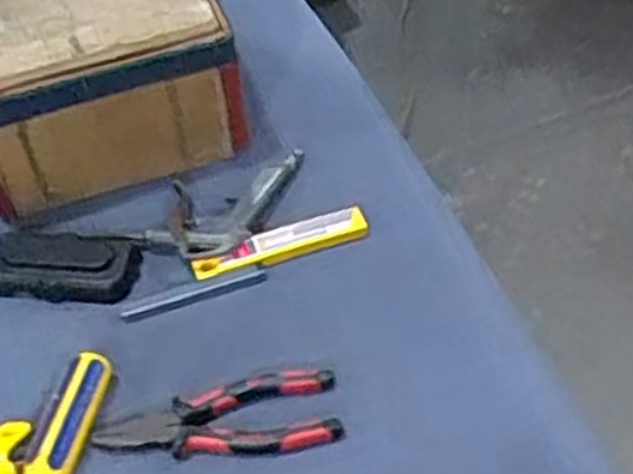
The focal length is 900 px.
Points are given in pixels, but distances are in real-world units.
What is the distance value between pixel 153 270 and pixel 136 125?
117mm

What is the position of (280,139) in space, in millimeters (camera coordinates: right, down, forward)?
(-30, -82, 755)

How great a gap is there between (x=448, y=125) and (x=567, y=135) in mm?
242

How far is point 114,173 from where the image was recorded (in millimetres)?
745

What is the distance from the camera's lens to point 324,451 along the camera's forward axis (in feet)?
1.91

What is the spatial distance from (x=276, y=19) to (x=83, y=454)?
424 millimetres

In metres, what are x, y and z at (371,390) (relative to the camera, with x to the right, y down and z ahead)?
(0.037, 0.104, 0.611)

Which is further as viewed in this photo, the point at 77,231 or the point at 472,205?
the point at 472,205

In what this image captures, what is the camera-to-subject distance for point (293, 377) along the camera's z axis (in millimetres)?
616

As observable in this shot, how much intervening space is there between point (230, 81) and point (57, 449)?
0.995 feet

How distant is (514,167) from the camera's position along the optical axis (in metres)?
1.73

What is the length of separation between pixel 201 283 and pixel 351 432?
165mm

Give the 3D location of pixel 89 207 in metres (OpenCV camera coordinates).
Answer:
(-0.182, -0.024, 0.729)

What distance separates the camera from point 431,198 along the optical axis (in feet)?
2.50

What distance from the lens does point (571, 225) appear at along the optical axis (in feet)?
5.41

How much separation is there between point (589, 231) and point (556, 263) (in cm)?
10.6

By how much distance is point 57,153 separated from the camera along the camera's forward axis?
69.8 cm

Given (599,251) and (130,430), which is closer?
(130,430)

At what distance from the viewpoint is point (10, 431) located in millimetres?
595

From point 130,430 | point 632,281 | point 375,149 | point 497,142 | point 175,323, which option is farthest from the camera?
point 497,142

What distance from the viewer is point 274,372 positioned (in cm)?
61.9

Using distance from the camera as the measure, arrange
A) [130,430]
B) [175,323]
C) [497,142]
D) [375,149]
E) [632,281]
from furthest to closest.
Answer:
[497,142] > [632,281] > [375,149] > [175,323] > [130,430]

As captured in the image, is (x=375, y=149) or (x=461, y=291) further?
(x=375, y=149)
